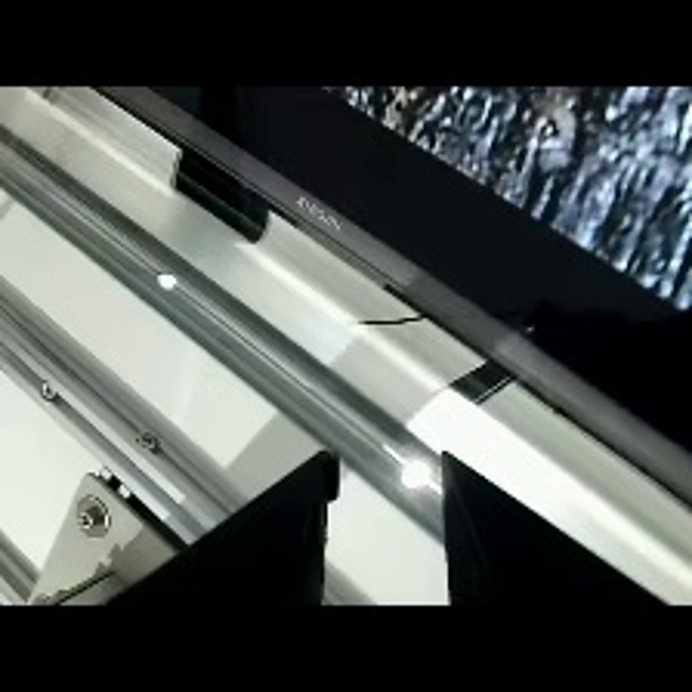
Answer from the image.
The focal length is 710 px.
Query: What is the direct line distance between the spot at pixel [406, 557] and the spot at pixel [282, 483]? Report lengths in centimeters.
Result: 16.5 cm
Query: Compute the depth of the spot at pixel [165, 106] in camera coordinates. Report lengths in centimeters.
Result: 31.0 cm
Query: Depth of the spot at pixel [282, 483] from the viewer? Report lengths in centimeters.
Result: 14.6 cm
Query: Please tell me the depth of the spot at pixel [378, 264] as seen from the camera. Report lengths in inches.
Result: 11.1 in
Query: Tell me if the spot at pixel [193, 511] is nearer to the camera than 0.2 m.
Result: no
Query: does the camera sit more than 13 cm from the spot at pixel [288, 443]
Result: yes
